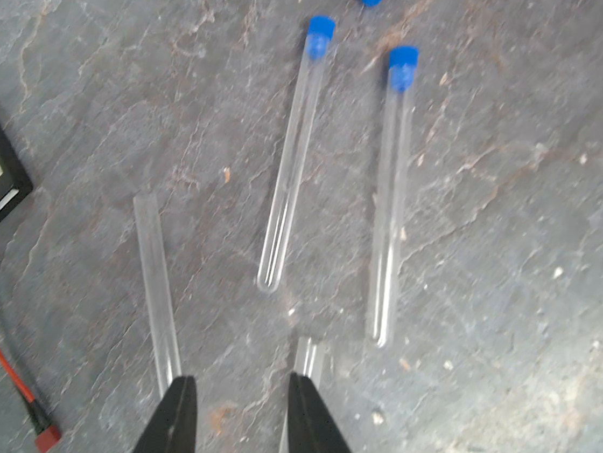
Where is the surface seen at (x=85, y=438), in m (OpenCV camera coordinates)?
(-0.142, 0.130, 0.228)

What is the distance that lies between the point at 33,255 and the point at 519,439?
313 millimetres

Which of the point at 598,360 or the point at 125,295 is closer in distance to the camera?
the point at 598,360

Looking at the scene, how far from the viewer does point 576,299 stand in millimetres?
212

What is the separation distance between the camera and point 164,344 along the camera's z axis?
223 millimetres

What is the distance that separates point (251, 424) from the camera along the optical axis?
0.220 m

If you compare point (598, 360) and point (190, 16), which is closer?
point (598, 360)

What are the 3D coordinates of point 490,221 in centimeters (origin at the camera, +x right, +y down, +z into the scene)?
(9.9, -0.4, 21.7)

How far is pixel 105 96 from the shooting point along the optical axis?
24.3 centimetres

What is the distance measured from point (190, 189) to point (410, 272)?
142 mm

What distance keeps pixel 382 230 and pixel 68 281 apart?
8.41 inches

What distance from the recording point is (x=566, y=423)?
20.9cm

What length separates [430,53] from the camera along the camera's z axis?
22.6cm

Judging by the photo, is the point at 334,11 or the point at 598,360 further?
the point at 334,11

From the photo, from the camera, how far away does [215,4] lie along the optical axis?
0.240 m

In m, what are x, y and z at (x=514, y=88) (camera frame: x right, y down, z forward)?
(0.116, -0.073, 0.221)

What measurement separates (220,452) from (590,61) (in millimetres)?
292

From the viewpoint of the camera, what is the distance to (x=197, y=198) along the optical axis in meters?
0.232

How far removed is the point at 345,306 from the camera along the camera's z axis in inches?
8.67

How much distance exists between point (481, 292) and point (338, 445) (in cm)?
16.3

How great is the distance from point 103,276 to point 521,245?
9.93 inches
